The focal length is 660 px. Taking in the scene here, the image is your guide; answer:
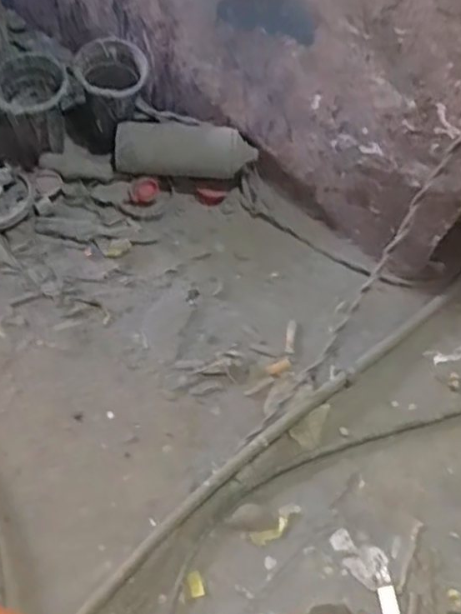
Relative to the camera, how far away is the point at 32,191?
91.2cm

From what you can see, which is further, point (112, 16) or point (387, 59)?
point (112, 16)

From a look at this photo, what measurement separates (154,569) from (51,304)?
1.188 feet

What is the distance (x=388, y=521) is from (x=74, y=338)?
1.452ft

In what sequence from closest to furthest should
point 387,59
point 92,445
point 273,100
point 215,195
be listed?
1. point 387,59
2. point 92,445
3. point 273,100
4. point 215,195

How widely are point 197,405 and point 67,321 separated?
0.20 metres

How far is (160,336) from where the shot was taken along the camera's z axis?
2.807 feet

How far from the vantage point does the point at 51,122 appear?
2.895 feet

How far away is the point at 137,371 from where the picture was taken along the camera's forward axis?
33.01 inches

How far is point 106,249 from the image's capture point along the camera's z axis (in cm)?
90.5

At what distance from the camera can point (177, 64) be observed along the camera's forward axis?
0.94 m

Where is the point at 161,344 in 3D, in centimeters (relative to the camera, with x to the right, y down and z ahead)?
(-9.1, 4.9, 85.2)

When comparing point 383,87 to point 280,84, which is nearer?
point 383,87

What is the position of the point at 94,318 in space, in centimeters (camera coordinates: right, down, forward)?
(-17.9, 1.6, 85.8)

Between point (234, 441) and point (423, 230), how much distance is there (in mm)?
342

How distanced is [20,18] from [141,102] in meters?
0.26

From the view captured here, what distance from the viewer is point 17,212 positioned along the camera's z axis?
35.21 inches

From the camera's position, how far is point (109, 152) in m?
0.95

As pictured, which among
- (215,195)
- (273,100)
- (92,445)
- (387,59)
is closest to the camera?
(387,59)

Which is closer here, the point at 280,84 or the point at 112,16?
the point at 280,84

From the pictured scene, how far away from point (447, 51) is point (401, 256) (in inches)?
11.64

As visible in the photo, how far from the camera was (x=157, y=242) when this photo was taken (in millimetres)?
916

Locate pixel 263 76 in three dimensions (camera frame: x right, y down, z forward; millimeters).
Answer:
(39, -285, 851)
